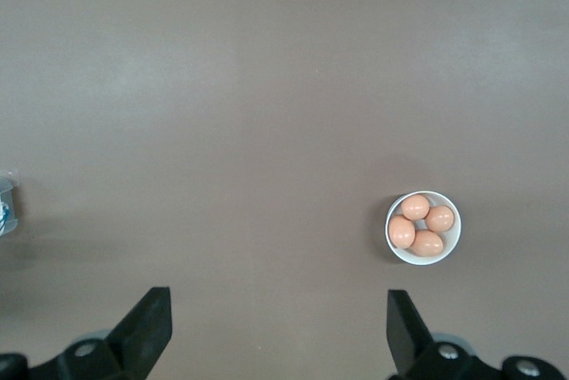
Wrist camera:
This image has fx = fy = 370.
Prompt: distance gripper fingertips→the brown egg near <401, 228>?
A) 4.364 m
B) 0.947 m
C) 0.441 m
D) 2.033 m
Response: C

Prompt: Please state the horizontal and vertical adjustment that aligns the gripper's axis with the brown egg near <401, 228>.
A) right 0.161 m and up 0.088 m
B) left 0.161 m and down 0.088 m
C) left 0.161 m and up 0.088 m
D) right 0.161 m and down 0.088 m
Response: D

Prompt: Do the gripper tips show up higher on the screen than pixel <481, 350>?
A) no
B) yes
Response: B

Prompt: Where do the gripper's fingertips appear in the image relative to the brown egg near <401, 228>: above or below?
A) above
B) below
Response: B

